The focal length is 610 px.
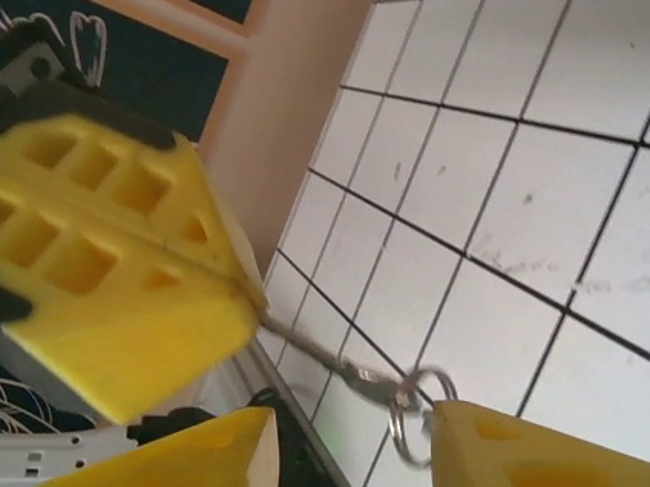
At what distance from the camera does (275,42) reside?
69.9cm

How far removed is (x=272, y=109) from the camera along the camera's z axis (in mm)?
722

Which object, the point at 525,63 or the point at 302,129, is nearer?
the point at 525,63

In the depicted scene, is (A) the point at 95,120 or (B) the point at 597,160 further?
(B) the point at 597,160

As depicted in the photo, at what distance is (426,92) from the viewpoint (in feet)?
1.706

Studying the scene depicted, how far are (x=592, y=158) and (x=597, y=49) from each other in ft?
0.241

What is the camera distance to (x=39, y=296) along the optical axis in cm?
10.5

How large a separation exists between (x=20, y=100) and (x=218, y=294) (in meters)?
0.067

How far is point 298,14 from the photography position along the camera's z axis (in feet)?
2.286

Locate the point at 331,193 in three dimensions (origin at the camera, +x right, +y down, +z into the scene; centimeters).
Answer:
(0.7, -5.2, 62.8)

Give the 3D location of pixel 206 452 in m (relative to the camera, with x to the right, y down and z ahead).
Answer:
(-0.015, 0.026, 0.077)

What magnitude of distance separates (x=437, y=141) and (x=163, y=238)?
0.404 m

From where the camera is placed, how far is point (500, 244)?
39.7cm

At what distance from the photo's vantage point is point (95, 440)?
435 mm

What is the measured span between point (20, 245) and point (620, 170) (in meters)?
0.313

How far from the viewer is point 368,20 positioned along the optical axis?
66.1cm

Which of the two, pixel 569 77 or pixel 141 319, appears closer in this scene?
pixel 141 319

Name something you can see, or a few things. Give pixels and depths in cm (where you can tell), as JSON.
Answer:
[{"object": "ring", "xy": [413, 412]}, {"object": "tiled table", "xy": [567, 35], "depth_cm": 38.9}, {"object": "thin silvery key", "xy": [347, 368]}]
